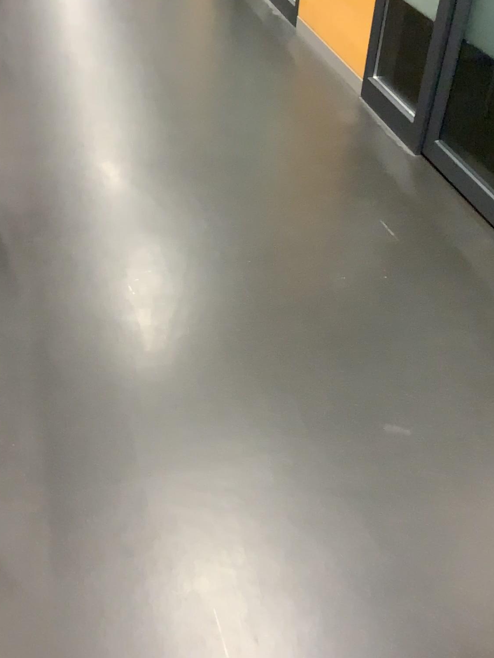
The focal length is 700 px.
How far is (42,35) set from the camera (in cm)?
406

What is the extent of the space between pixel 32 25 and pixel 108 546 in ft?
12.1

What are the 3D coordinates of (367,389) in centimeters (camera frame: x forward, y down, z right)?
(194, 17, 33)

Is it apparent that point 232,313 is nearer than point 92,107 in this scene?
Yes

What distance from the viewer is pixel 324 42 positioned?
389 centimetres

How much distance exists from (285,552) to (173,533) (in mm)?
250

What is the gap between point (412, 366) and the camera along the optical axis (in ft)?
6.61

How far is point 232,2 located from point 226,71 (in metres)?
1.28

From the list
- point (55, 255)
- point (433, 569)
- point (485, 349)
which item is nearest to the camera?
point (433, 569)

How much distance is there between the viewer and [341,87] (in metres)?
3.59

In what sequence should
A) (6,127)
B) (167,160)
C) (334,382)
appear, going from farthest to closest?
(6,127) > (167,160) > (334,382)

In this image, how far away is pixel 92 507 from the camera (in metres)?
1.60

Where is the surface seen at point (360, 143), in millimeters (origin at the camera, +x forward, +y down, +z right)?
(3110, -827, 507)

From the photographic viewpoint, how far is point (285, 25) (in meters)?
4.32

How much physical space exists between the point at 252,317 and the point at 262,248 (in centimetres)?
38

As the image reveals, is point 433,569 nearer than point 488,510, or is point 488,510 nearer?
point 433,569

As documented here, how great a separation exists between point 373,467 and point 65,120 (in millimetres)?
2223

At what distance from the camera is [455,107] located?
3420 millimetres

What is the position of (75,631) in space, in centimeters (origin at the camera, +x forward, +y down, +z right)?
(138, 59, -34)

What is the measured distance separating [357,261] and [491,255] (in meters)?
0.49

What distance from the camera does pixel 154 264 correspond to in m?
2.33

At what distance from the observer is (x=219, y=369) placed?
197cm
